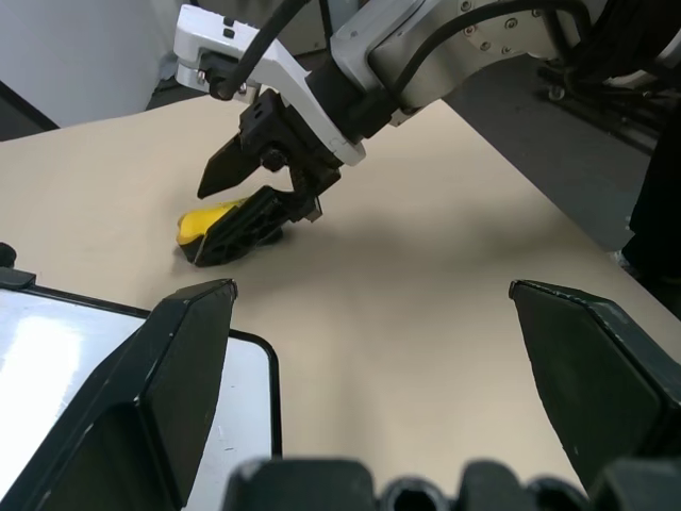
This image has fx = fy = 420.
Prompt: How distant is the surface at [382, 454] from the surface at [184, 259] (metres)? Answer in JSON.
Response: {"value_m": 0.209}

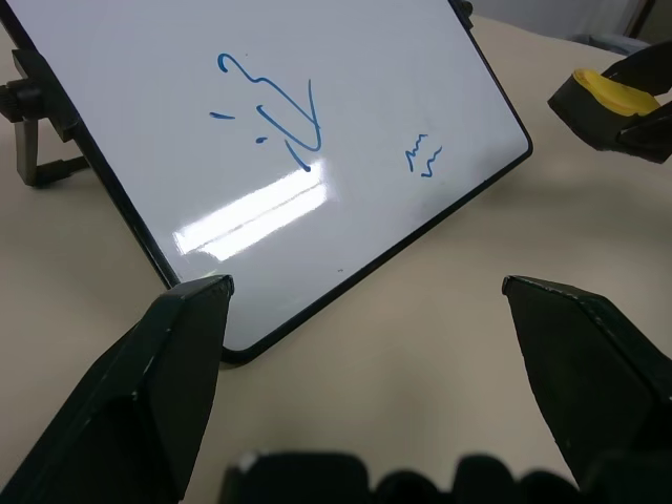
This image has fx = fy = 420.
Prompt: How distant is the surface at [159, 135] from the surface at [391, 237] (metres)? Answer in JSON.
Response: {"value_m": 0.120}

